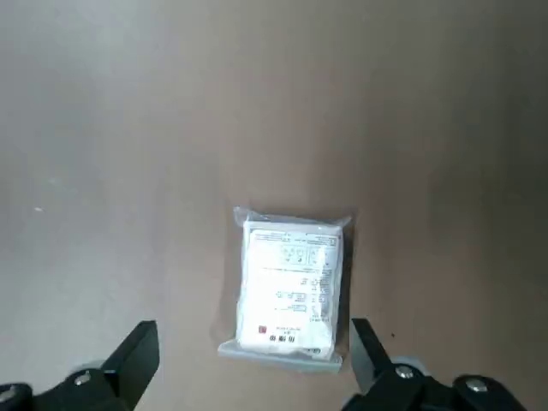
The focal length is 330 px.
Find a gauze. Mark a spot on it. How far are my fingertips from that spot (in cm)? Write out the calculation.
Where the fingertips would meet: pixel (256, 323), depth ≈ 15.6 cm
Gauze: pixel (290, 287), depth ≈ 25.6 cm
Forward = object depth - fingertip depth = 25.6 - 15.6 = 10.0 cm
Right of the fingertips ≈ 2.1 cm
Down from the fingertips ≈ 0.7 cm
Straight-line distance = √(forward² + right² + down²) = √(10.0² + 2.1² + 0.7²) = 10.2 cm
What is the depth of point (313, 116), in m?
0.269
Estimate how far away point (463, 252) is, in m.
0.264
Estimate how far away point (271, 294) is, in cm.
25.9
